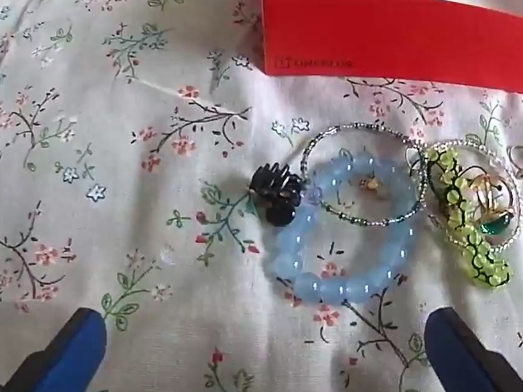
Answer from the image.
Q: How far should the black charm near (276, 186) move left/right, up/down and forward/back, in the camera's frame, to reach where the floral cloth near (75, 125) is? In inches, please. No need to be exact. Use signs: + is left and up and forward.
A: [+4, +1, +1]
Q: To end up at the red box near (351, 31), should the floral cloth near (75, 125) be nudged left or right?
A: right
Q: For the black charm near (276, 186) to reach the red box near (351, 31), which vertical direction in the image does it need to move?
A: up
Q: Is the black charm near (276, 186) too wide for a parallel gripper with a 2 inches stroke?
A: No.
